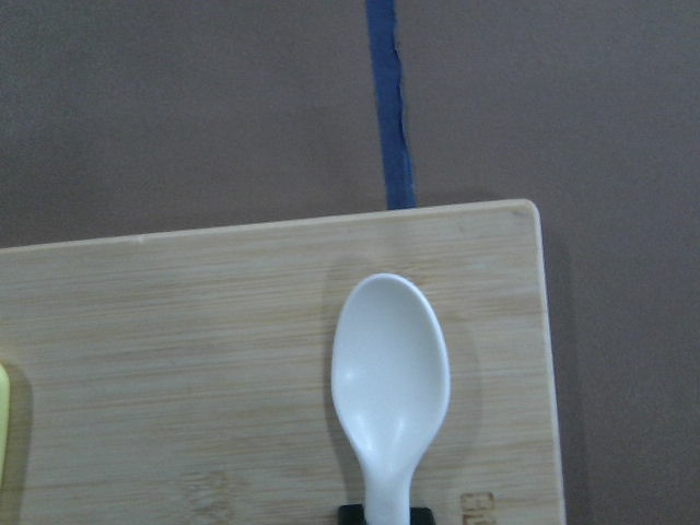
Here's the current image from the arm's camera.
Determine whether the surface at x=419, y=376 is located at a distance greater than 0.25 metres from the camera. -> no
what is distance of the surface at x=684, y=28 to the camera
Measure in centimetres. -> It's roughly 16.6 centimetres from the lens.
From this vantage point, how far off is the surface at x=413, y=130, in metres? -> 0.167 metres.
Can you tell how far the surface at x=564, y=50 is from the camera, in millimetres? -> Around 167 millimetres.
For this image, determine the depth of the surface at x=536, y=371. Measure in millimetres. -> Looks like 149 millimetres.
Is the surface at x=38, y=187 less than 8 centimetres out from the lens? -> no
